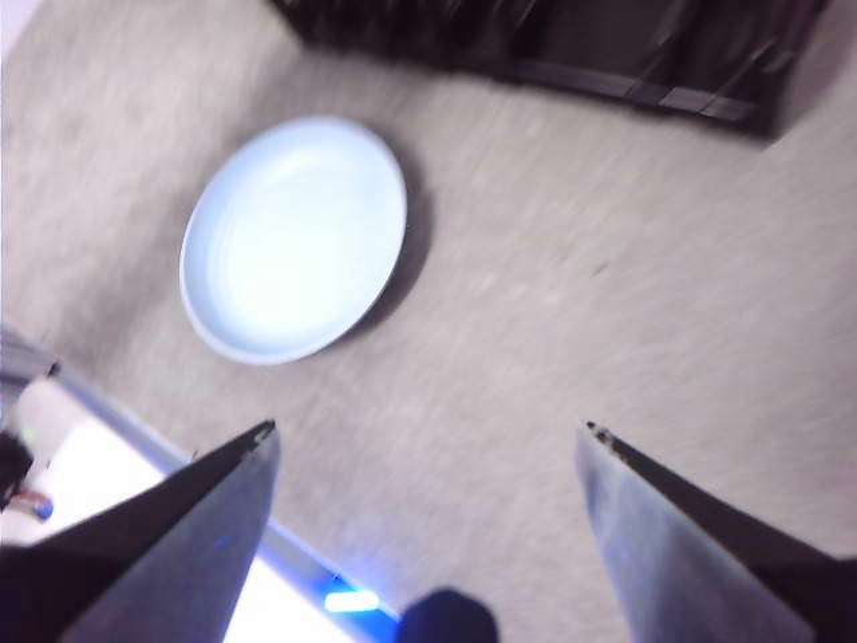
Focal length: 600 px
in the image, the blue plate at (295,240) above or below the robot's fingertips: above
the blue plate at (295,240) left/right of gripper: left
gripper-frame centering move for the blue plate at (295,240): 0.115 m to the left, 0.044 m down
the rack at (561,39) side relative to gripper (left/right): right
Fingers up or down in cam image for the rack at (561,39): up
